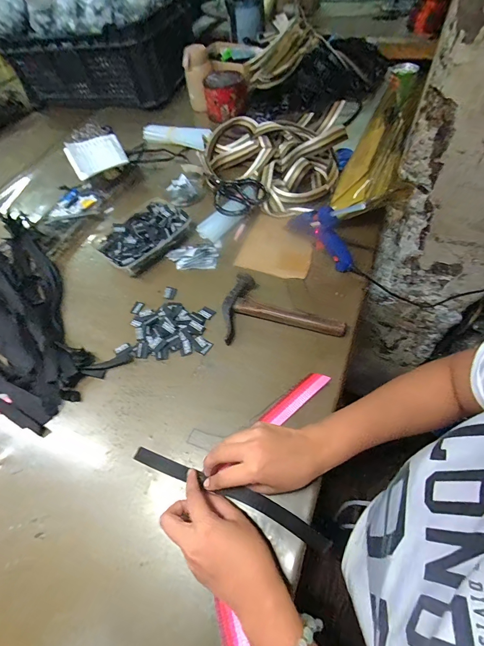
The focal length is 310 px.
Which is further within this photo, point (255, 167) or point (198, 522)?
point (255, 167)

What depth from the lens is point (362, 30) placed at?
114.1 centimetres

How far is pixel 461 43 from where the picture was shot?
0.323 m

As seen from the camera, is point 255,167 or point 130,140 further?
point 130,140

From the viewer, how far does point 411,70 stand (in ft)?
2.137

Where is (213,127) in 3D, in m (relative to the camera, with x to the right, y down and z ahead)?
(-0.082, -0.558, 0.892)

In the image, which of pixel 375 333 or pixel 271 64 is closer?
pixel 375 333

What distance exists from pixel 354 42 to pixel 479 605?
109.5 cm

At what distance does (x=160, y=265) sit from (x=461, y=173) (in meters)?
0.488

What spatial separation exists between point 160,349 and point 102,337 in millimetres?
110

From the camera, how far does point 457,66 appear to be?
0.341 meters

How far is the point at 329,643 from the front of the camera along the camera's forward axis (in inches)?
14.08

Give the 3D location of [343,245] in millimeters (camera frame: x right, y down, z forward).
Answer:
(164, -124, 506)

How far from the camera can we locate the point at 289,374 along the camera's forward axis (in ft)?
1.458

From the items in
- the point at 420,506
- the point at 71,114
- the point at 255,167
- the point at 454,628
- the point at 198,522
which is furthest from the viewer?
the point at 71,114

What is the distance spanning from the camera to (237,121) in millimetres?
701

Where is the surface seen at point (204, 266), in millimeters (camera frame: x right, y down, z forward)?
(-68, -102, 567)

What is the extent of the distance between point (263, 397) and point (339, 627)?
275 mm

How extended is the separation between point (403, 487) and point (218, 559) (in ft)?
0.612

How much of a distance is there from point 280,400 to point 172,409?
149 millimetres

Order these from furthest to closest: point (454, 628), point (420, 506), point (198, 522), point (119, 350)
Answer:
point (119, 350) → point (198, 522) → point (420, 506) → point (454, 628)

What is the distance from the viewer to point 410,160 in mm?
446

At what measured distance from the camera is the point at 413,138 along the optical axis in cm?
42.6
